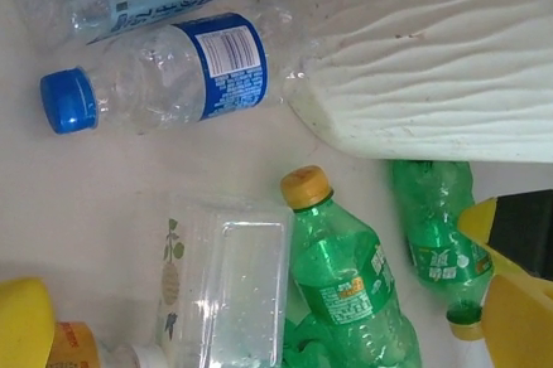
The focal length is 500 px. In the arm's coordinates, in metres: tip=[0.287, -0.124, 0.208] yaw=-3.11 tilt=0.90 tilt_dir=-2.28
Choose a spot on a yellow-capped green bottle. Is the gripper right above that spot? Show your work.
Yellow-capped green bottle: pixel (351, 282)
Going straight down, the gripper lands at: (13, 243)
Gap right in the image ≈ 0.177 m
Gap up in the image ≈ -0.031 m
Image right, in the arm's axes = (cos(yaw), sin(yaw)) = (cos(-3.11), sin(-3.11)) = (-1.000, -0.032)
Image up, in the arm's axes = (-sin(yaw), cos(yaw)) = (0.032, -1.000)
Move = gap right * image right + gap up * image up = 0.177 * (-1.000, -0.032) + (-0.031) * (0.032, -1.000) = (-0.178, 0.025) m
New position = tip + move = (0.287, -0.124) + (-0.178, 0.025) = (0.109, -0.099) m
Distance to move = sqrt((-0.178)^2 + 0.025^2) = 0.180 m
Lined up (within 0.02 m)? 0.180 >= 0.02, so no
